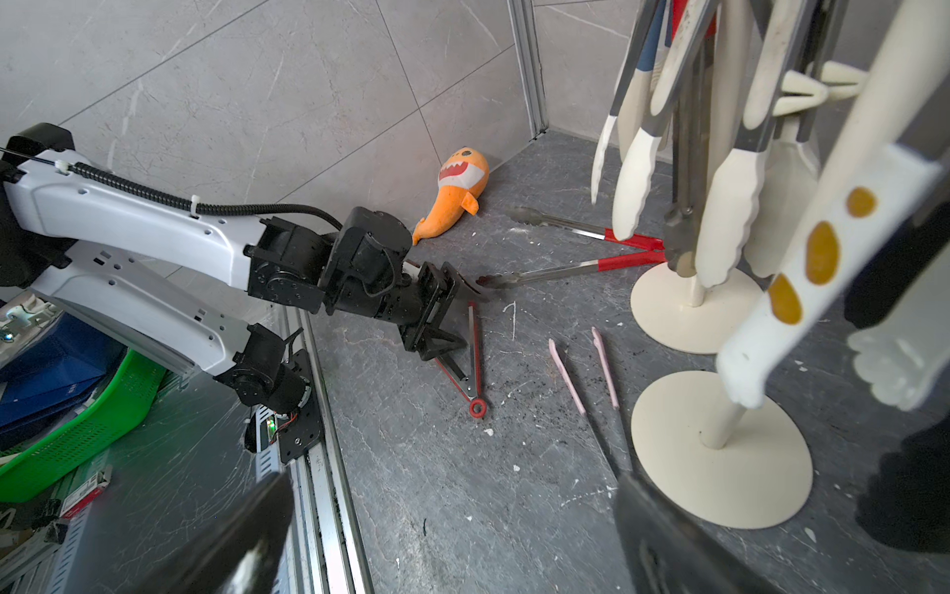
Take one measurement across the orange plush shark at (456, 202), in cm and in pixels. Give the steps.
Physical size ≈ 8.7 cm
Edge pixels: (438, 194), (477, 211)
Size in the image = √((477 − 438)² + (211 − 194)²) = 43 px
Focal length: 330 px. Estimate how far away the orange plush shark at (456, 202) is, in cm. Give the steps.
Depth = focal length × physical size / size in the image = 330 × 8.7 / 43 = 66.8 cm
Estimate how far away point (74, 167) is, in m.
0.28
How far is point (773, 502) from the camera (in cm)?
28.4
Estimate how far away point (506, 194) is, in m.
0.71
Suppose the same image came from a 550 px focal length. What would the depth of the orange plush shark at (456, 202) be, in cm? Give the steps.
Depth = focal length × physical size / size in the image = 550 × 8.7 / 43 = 111.3 cm
